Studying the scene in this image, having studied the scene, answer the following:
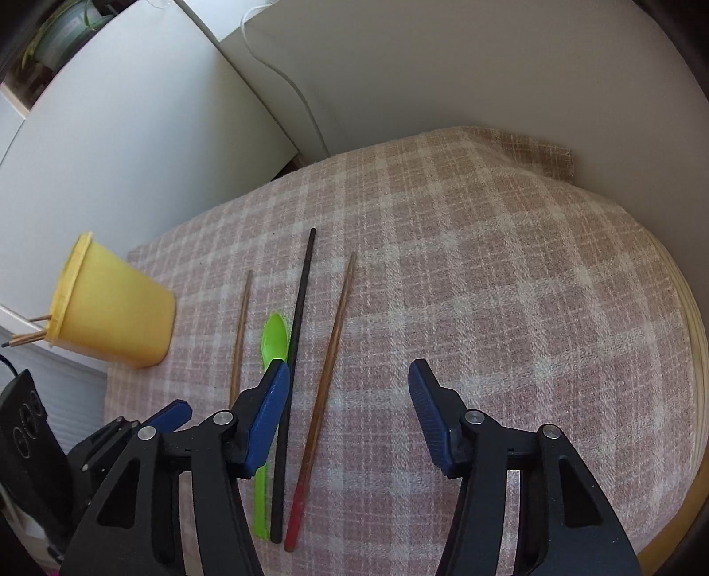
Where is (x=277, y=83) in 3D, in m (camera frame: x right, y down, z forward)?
(-0.119, -0.345, 0.338)

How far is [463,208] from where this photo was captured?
0.173 metres

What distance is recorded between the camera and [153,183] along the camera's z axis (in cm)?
36.3

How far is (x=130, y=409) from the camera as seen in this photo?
0.244 m

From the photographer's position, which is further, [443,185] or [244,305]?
[244,305]

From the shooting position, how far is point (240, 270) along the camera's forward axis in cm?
24.2

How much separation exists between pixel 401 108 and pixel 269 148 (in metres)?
0.335

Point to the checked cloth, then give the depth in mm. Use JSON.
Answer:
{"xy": [509, 288], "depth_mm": 139}

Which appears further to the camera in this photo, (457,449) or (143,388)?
(143,388)

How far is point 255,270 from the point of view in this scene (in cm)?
23.2

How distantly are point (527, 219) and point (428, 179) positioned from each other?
3.30 inches

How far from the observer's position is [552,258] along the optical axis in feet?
0.431

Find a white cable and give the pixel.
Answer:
[301, 102]

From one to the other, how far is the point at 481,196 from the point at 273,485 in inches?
9.66

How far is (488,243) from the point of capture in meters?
0.156

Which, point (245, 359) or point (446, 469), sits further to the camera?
point (245, 359)

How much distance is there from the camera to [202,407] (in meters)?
0.196

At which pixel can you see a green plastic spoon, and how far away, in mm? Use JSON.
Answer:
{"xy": [275, 339], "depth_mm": 188}

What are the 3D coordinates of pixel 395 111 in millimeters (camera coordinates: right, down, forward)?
(56, -223, 278)

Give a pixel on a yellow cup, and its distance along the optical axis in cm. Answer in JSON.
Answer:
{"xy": [115, 323], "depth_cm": 18.7}

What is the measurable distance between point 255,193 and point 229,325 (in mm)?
160
